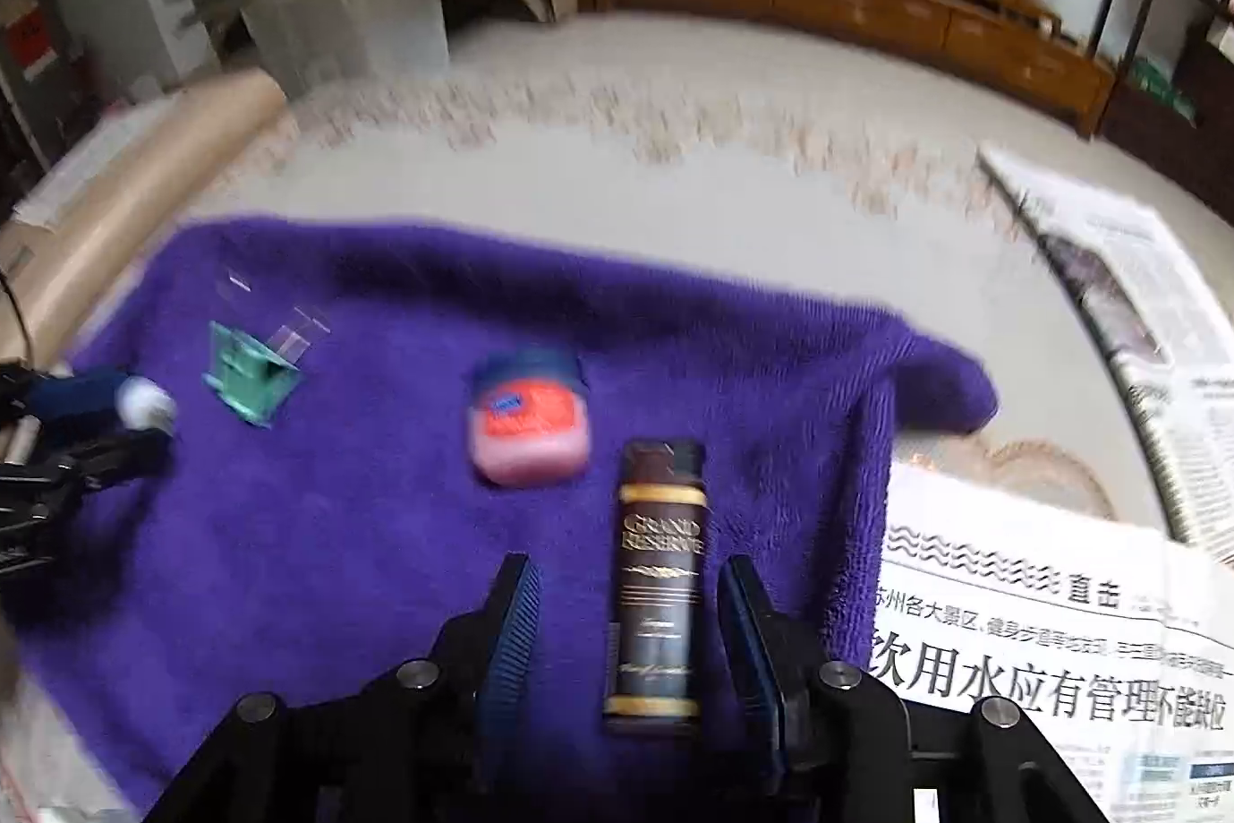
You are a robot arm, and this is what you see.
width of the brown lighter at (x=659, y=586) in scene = 22 millimeters
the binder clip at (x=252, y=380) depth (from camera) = 171 millimeters
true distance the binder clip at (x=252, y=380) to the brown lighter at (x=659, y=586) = 162 millimeters
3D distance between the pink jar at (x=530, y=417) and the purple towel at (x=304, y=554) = 86 millimeters
